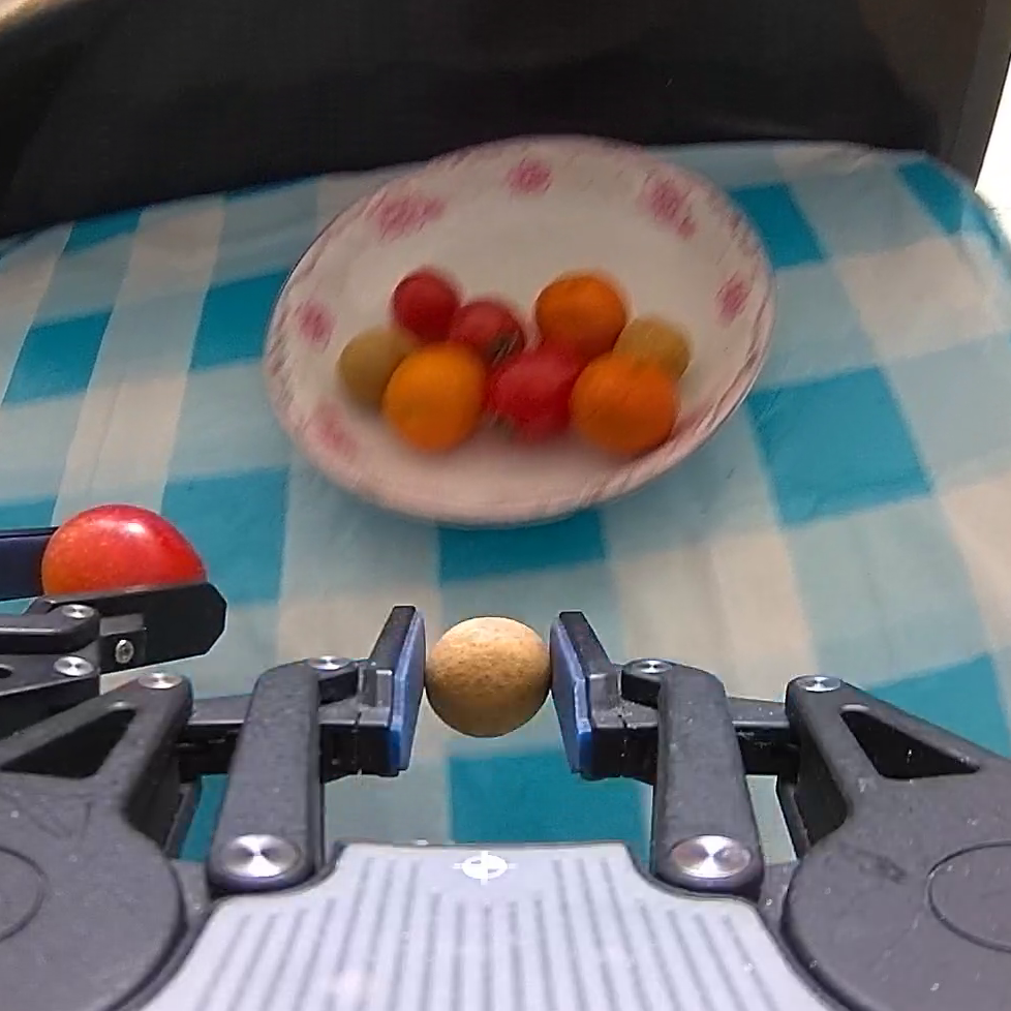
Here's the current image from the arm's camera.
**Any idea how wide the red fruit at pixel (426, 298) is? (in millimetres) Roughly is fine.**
24 mm.

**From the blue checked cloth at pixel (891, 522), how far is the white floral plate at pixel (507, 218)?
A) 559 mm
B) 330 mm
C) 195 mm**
C

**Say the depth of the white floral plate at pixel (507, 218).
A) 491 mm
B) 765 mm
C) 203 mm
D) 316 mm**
D

